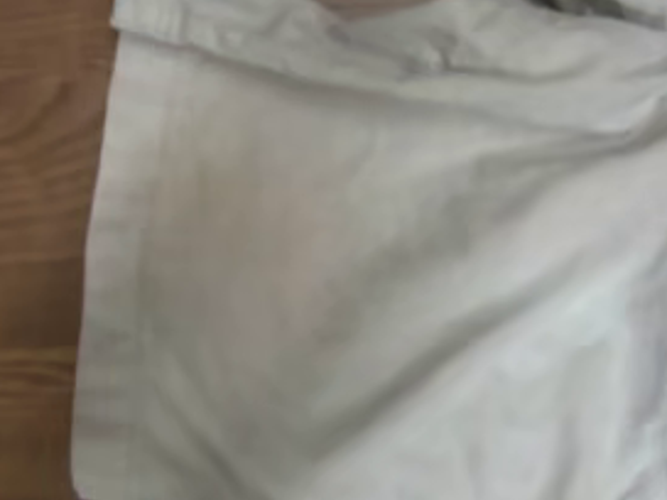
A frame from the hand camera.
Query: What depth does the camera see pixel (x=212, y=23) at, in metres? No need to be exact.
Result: 0.37 m
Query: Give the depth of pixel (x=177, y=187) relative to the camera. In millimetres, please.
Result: 372 mm
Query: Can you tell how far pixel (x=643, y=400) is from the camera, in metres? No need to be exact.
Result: 0.38 m
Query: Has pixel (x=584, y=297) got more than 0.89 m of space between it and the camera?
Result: nope
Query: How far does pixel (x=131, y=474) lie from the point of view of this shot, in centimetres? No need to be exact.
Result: 38 cm
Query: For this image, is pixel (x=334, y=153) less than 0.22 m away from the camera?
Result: nope
